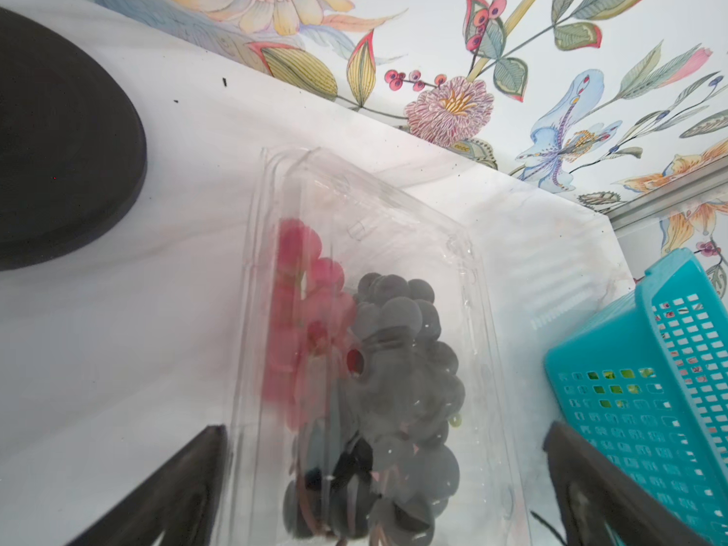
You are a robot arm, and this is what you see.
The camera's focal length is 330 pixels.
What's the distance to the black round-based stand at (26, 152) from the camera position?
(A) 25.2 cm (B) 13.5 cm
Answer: B
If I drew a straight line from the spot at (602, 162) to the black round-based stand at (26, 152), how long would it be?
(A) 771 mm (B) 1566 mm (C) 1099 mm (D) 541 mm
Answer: D
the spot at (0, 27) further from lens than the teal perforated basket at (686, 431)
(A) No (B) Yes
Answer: A
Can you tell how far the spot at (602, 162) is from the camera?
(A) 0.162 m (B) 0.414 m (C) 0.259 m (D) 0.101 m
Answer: B
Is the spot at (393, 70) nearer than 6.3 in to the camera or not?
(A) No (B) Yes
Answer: A
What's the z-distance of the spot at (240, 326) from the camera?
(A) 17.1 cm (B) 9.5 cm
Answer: A
